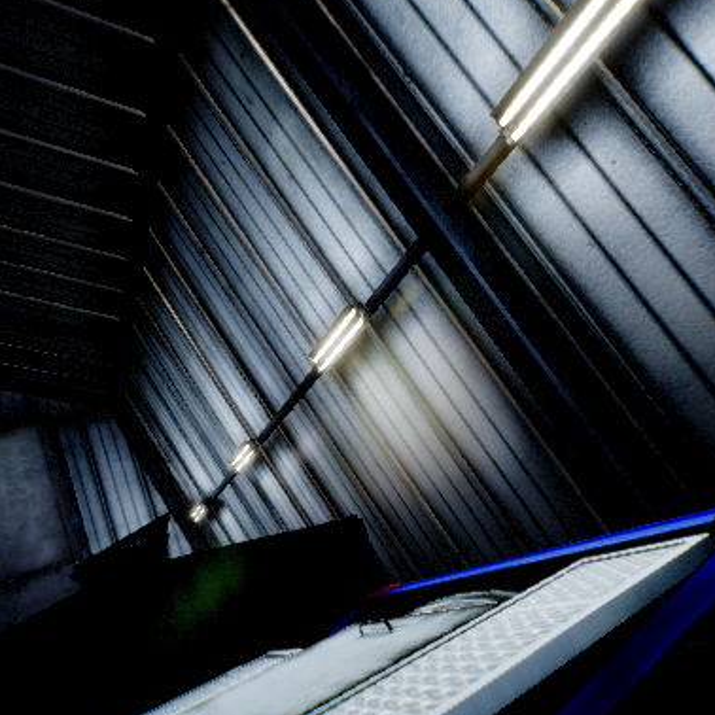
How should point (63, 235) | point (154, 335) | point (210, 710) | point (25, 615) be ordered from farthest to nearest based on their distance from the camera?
point (25, 615)
point (154, 335)
point (63, 235)
point (210, 710)

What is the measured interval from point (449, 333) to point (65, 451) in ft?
53.2

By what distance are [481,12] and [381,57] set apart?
132cm

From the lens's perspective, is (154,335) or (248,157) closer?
(248,157)

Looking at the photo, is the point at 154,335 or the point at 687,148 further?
the point at 154,335

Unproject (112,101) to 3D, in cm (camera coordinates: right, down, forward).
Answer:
(-400, -418, 998)

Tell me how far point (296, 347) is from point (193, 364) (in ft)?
15.8

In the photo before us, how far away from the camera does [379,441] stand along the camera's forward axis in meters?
9.22

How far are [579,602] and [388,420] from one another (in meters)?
7.27

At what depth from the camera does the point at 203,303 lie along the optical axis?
12.2 m

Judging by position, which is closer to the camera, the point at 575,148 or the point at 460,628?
the point at 460,628

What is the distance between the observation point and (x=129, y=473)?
19.7 m

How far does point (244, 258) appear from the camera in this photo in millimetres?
10167

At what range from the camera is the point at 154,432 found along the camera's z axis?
19.2 metres

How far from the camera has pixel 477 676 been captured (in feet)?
4.58

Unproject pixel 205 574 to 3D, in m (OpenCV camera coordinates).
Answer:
(-1.01, 1.44, 3.99)

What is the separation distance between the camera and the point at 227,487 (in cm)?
1592

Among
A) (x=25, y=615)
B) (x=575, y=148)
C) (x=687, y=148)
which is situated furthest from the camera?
(x=25, y=615)

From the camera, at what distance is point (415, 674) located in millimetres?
1656

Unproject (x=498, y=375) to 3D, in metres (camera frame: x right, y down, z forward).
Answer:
(1.60, 0.21, 6.88)

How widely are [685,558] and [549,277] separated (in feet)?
14.6

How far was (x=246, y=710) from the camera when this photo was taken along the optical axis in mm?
2116

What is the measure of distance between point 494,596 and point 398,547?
316 inches
